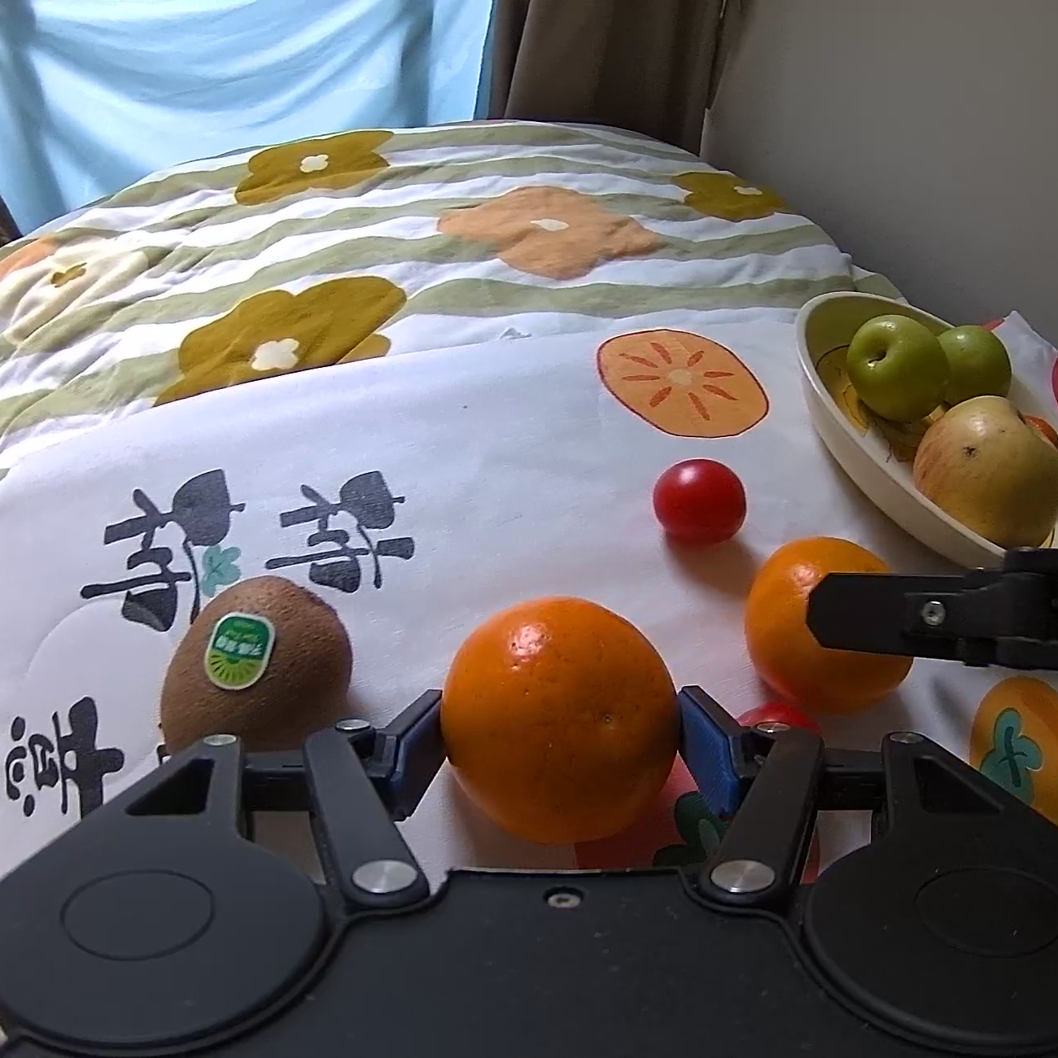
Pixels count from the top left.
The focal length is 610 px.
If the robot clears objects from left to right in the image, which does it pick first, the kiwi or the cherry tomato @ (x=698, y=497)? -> The kiwi
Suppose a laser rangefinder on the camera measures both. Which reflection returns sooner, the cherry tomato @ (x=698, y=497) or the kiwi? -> The kiwi
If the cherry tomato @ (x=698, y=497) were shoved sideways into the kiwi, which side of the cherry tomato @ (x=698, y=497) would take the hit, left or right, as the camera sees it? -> Left
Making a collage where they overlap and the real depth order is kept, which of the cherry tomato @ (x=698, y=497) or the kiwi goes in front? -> The kiwi
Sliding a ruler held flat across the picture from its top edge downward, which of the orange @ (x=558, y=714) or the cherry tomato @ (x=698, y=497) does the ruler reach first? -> The cherry tomato
